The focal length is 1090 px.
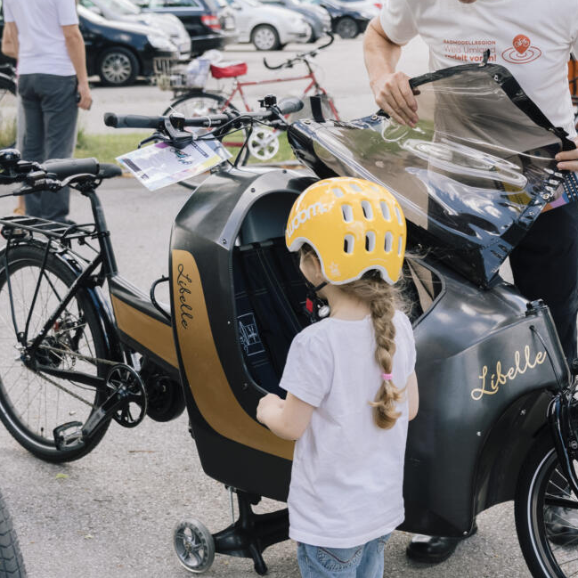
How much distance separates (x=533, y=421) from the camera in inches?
110

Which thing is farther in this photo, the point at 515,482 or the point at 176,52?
the point at 176,52

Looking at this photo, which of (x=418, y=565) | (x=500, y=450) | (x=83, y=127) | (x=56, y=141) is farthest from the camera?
(x=83, y=127)

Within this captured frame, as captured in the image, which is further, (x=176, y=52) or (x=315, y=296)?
(x=176, y=52)

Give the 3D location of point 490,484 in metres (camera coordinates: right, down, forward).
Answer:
(0.52, 0.50, 2.78)

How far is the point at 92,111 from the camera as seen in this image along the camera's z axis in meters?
15.0

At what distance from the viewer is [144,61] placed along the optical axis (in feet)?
59.8

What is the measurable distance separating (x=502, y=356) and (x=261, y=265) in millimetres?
802

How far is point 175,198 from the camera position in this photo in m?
8.80

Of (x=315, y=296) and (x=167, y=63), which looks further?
(x=167, y=63)

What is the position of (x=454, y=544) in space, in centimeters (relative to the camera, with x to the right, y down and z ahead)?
(52, 80, 337)

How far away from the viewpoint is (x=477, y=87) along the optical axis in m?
2.83

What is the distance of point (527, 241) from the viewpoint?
332 cm

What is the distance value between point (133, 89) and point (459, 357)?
15.9m

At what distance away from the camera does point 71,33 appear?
734cm

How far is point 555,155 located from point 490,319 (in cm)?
51

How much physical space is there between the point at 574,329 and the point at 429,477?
3.38 ft

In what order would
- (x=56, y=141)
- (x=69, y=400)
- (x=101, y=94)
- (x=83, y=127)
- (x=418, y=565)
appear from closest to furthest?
(x=418, y=565) → (x=69, y=400) → (x=56, y=141) → (x=83, y=127) → (x=101, y=94)

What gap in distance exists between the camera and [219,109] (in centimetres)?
1090

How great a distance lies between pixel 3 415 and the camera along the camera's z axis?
4.19m

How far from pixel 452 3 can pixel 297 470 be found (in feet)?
5.01

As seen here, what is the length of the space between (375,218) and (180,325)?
103 cm

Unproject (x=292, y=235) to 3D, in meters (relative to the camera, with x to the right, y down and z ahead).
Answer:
(0.01, -0.11, 2.31)
